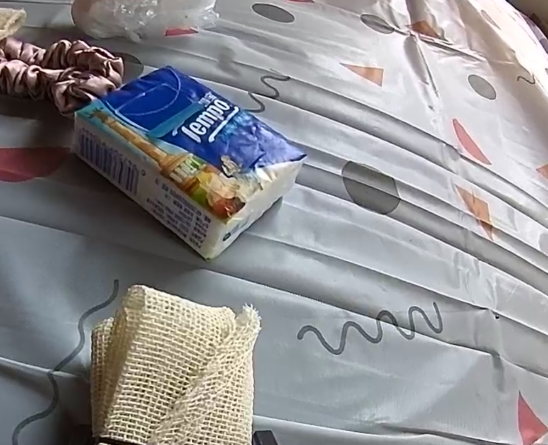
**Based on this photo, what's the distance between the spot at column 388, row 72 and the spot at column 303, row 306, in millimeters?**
203 millimetres.

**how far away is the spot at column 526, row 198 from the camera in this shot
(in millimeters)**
261 millimetres.

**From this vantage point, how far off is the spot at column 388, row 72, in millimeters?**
286 millimetres.

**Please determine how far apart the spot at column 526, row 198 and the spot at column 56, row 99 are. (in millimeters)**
277 millimetres.

